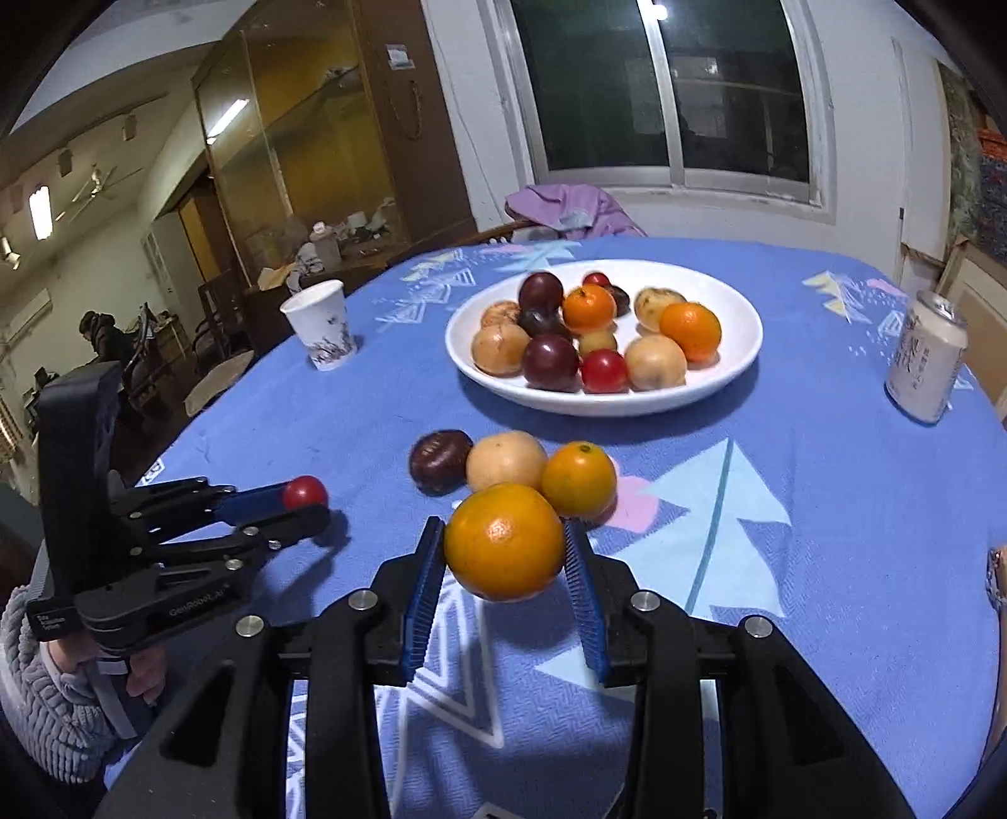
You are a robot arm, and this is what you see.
In the camera view, does sliding the orange fruit at (505,542) away from the paper cup at (321,334) mean moving it right or left? right
If the arm slides the orange fruit at (505,542) to the right in the image, does that move it toward or away from the paper cup at (321,334)? away from
Which direction should the orange fruit at (505,542) be pushed, away from the camera or toward the camera, so it ends up the same distance from the lens as the paper cup at (321,334)? away from the camera
